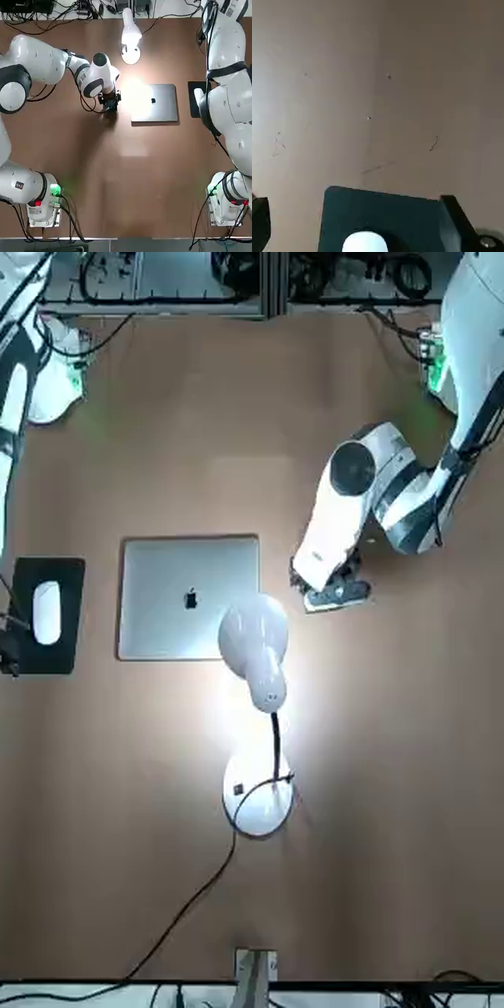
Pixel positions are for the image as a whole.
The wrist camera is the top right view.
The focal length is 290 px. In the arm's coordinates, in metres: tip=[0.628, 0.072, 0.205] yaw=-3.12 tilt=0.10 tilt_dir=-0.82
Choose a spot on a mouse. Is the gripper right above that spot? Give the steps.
Mouse: at (367, 247)
Where the gripper would land: (378, 134)
Error right in the image ~ -0.013 m
Error up in the image ~ -0.131 m
Image right, in the arm's axes = (cos(yaw), sin(yaw)) = (cos(-3.12), sin(-3.12)) = (-1.000, -0.022)
Image up, in the arm's axes = (-sin(yaw), cos(yaw)) = (0.022, -1.000)
Move = error right * image right + error up * image up = -0.013 * (-1.000, -0.022) + (-0.131) * (0.022, -1.000) = (0.010, 0.131) m
Target = tip + move = (0.628, 0.072) + (0.010, 0.131) = (0.638, 0.203) m
Length of the move = sqrt(0.010**2 + 0.131**2) = 0.131 m
Lined up (within 0.02 m)? 0.131 >= 0.02, so no
